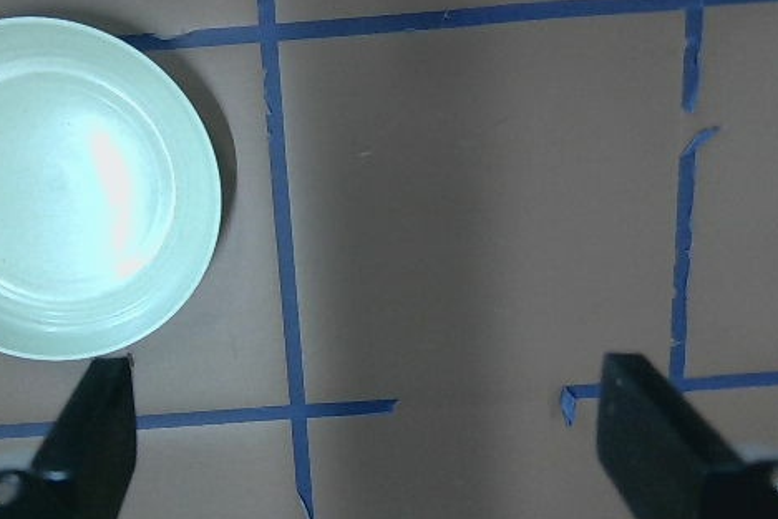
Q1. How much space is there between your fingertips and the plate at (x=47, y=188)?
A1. 335mm

